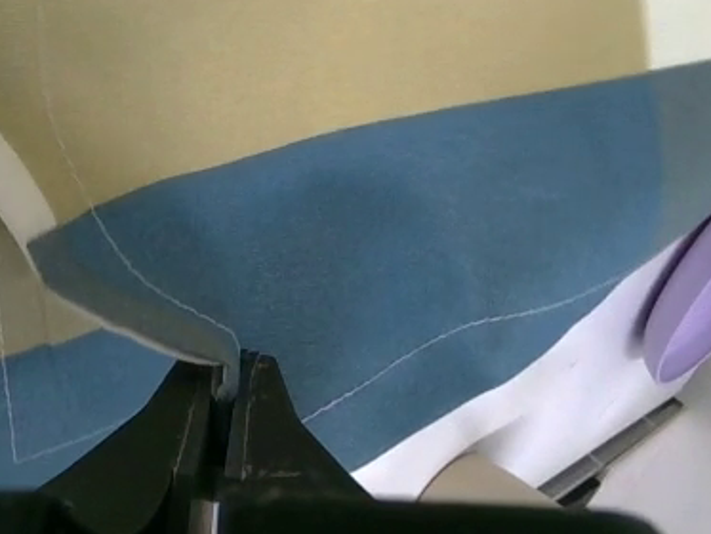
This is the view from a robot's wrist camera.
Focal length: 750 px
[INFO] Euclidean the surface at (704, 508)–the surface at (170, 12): 94 cm.
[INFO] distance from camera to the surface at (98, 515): 7 cm.
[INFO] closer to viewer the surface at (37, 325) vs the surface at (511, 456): The surface at (37, 325).
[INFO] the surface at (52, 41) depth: 12 cm.
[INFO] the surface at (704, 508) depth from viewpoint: 91 cm.
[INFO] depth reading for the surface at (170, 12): 14 cm.
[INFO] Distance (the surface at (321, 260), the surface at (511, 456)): 36 cm.
